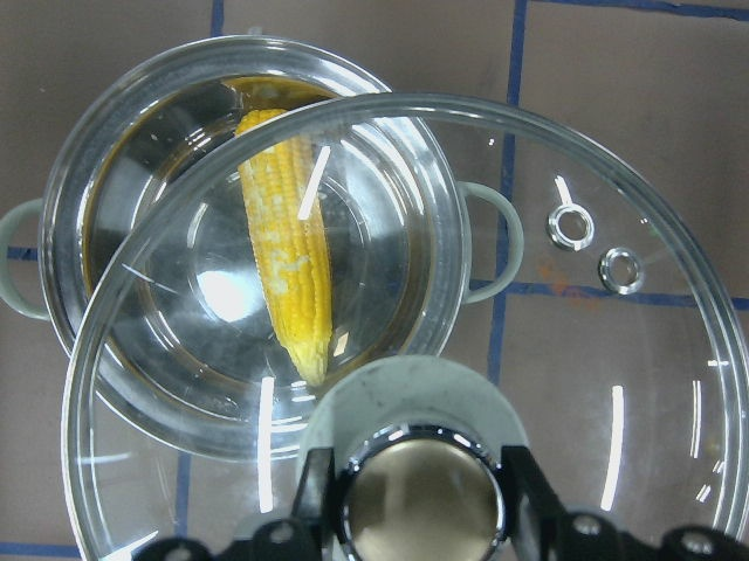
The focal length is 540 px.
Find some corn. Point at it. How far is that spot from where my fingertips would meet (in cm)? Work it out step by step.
Where the fingertips would meet: pixel (416, 476), depth ~ 16.0 cm
Corn: pixel (289, 246), depth ~ 34.7 cm
Forward = object depth - fingertip depth = 34.7 - 16.0 = 18.7 cm
Right of the fingertips ~ -6.7 cm
Down from the fingertips ~ -8.0 cm
Straight-line distance = sqrt(forward**2 + right**2 + down**2) = sqrt(18.7**2 + (-6.7)**2 + (-8.0)**2) = 21.4 cm
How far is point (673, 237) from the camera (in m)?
0.201
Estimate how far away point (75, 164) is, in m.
0.301
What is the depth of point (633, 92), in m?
0.438
